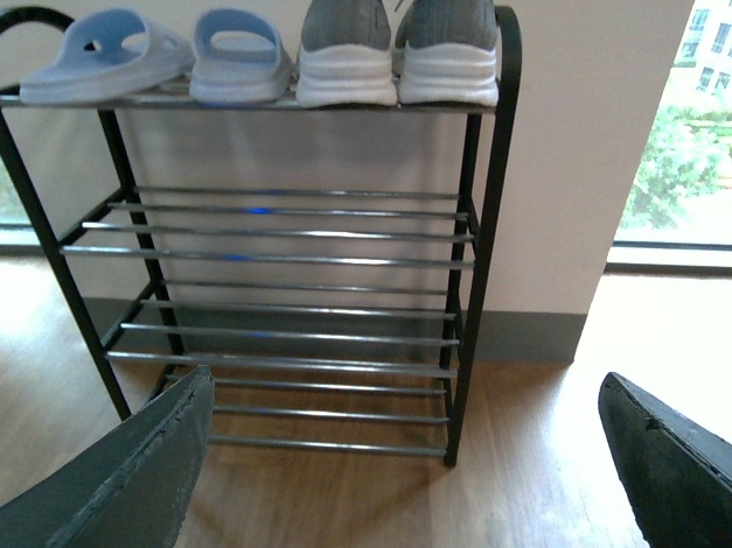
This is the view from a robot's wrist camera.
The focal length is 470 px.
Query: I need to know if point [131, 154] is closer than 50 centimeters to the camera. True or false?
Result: false
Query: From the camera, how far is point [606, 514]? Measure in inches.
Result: 25.0 inches
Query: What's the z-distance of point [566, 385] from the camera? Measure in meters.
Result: 0.851 meters
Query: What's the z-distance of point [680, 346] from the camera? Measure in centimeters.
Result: 94.3 centimeters
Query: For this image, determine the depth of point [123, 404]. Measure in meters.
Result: 0.659 meters
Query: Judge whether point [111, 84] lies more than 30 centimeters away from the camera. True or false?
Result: true
